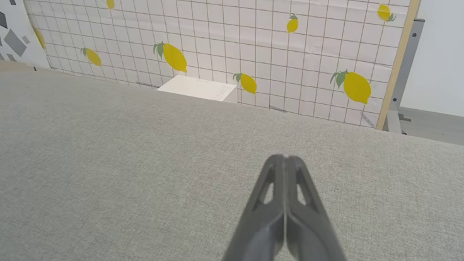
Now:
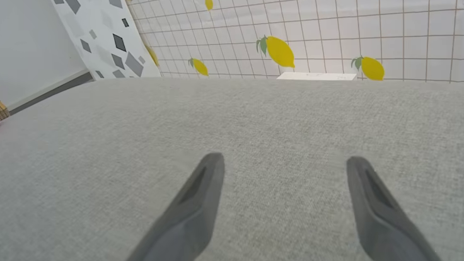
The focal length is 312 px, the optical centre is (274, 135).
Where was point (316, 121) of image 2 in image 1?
[200, 126]
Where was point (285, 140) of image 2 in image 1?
[182, 135]
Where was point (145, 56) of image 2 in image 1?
[30, 37]
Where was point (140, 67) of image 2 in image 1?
[23, 46]
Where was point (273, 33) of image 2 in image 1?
[170, 41]
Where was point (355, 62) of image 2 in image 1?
[236, 76]
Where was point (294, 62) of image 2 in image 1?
[186, 68]
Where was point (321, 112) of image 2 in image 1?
[202, 121]
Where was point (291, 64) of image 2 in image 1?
[184, 69]
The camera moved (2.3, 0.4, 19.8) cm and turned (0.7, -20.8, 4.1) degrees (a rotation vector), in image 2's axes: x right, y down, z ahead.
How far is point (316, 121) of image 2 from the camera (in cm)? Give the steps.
In image 1: (200, 126)
Lens distortion: small
Corrected for the turn = (200, 126) rotated by (-0.7, 20.8, -4.1) degrees = (314, 131)
Disparity in y = 131 − 121 = 10 px
Pixels from centre = 131 − 135 = -4 px
Depth = (focal length × move down − pixels from centre × move ahead) ÷ disparity = (312 × 0.4 − (-4) × 19.8) ÷ 10 = (124.8 − (-79.2)) ÷ 10 = 204 ÷ 10 = 20.4 cm
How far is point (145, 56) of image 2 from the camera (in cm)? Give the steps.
In image 1: (30, 37)
Lens distortion: too large to triangulate
Depth ≈ 116.5 cm
